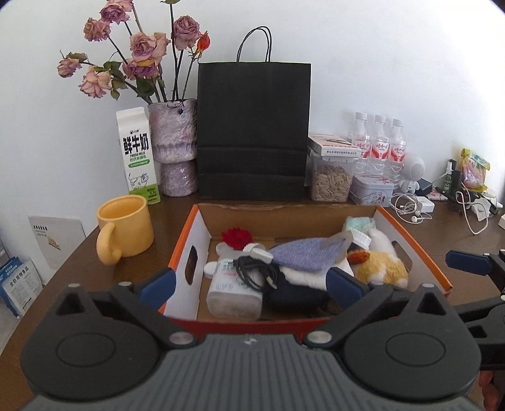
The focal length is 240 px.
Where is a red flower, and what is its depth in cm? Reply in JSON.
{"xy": [237, 237], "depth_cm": 36.0}
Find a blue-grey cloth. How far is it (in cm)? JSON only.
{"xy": [304, 254], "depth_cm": 27.2}
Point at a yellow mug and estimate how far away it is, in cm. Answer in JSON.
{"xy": [127, 234], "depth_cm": 34.5}
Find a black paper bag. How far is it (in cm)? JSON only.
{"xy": [253, 107], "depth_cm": 48.6}
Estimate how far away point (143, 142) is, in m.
0.48
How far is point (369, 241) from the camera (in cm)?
26.9
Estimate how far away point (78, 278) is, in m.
0.30
